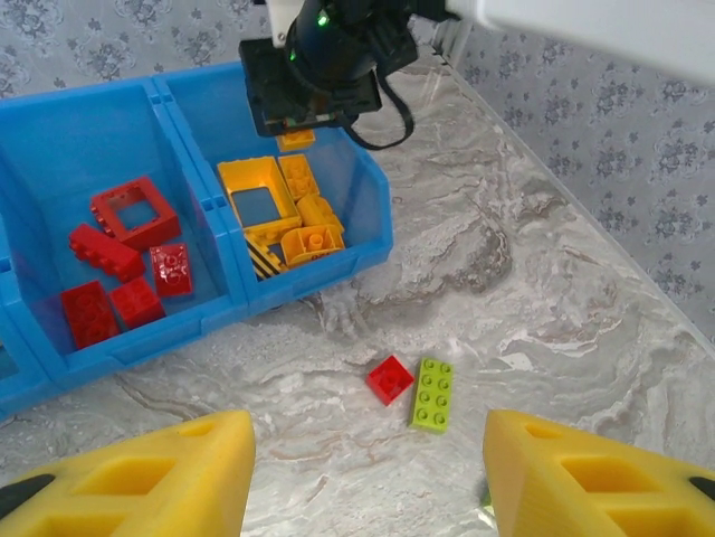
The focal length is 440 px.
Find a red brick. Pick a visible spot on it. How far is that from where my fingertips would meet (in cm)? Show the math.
Where the fingertips would meet: pixel (369, 434), depth ≈ 9.3 cm
Red brick: pixel (390, 379), depth ≈ 40.2 cm
Ahead = object depth - fingertip depth = 40.2 - 9.3 = 30.9 cm
Right of the fingertips ≈ 2.4 cm
Down from the fingertips ≈ 6.6 cm
Straight-line distance = √(ahead² + right² + down²) = √(30.9² + 2.4² + 6.6²) = 31.7 cm
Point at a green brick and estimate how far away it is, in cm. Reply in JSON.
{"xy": [432, 394], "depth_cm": 40.0}
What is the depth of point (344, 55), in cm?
25.8
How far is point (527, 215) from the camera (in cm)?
57.4
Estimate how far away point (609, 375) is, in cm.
46.8
